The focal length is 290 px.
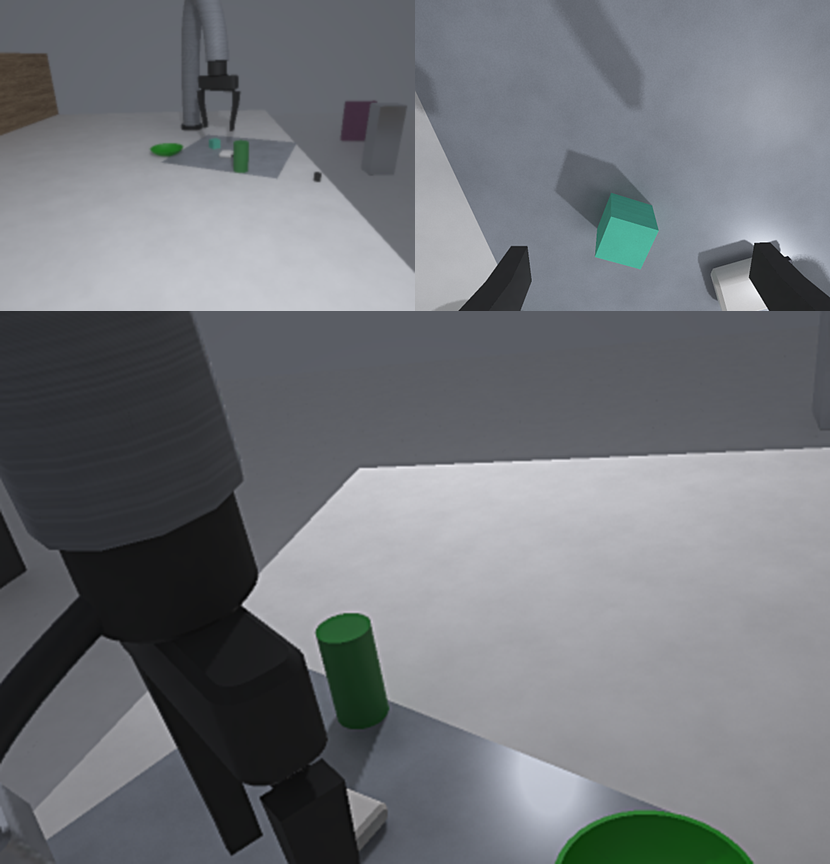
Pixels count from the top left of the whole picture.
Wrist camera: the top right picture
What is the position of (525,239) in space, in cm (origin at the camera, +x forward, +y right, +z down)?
(19.0, -6.3, 5.5)

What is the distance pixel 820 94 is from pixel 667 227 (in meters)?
0.12

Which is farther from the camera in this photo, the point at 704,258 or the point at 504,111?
the point at 704,258

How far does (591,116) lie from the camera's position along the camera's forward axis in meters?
0.16

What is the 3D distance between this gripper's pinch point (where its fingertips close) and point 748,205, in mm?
95

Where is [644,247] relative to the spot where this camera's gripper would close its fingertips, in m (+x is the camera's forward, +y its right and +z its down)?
(0.035, 0.004, 0.005)

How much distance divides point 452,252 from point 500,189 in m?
0.06

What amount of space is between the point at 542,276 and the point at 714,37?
0.605ft

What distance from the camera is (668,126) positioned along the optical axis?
168 mm

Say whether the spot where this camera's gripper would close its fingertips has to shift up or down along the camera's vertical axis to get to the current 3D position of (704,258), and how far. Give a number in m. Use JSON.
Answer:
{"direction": "down", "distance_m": 0.024}

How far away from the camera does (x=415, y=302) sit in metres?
0.20

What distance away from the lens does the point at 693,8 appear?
148mm

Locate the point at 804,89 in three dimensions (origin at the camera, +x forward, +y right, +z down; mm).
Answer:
(163, 102, -37)

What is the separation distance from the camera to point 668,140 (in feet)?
0.56

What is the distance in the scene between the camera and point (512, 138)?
0.17m

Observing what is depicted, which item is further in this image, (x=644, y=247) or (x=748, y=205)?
(x=748, y=205)

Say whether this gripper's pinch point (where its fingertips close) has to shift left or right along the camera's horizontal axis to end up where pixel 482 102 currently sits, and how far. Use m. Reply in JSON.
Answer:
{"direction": "left", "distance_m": 0.085}

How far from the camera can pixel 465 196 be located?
7.03 inches

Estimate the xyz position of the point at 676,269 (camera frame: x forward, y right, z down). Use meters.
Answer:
(0.203, 0.038, 0.079)

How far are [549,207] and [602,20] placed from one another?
0.11 m

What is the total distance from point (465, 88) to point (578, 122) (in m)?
0.06

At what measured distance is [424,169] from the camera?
0.564 feet

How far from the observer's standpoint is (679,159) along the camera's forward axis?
175mm

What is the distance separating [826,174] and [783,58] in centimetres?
8.0
